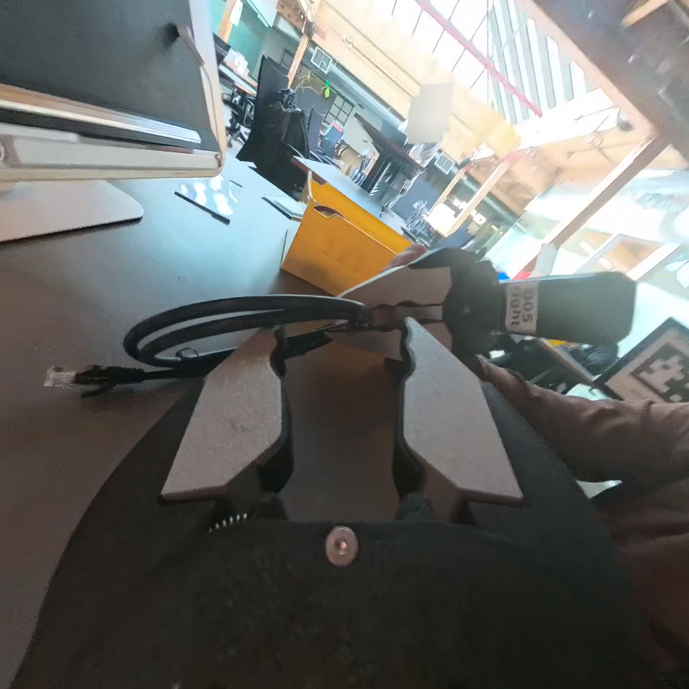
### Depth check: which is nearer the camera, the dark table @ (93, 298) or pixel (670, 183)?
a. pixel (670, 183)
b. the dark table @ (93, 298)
b

